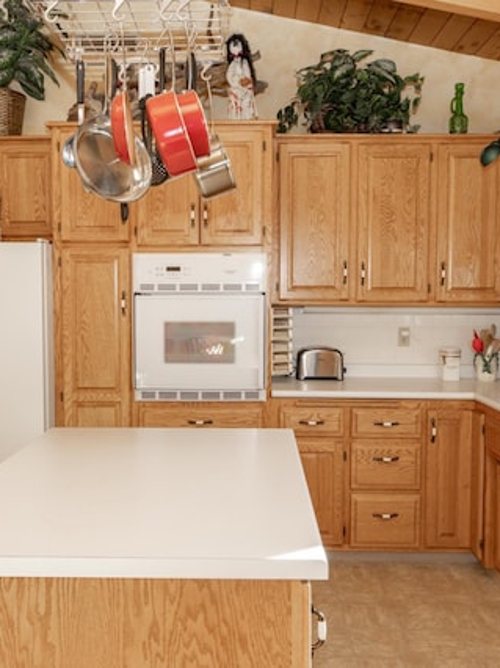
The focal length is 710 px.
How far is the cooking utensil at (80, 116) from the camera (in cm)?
183.0
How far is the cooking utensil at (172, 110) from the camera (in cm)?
166.4
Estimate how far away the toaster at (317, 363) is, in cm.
393.2
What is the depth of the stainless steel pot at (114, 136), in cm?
176.0
